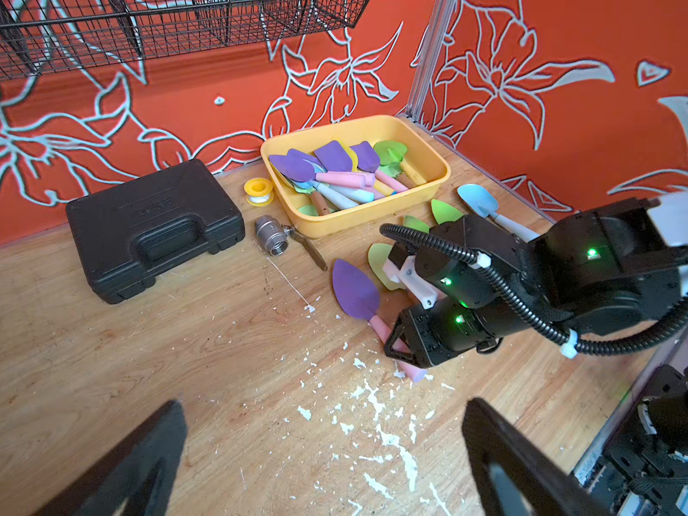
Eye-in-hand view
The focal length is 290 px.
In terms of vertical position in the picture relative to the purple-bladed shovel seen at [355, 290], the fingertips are further down.
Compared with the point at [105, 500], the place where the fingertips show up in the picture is higher.
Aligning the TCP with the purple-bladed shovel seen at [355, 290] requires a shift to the right.
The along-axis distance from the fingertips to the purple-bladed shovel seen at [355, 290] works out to 34 cm.
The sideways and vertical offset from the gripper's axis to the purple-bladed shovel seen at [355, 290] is 6 cm right and 19 cm down.
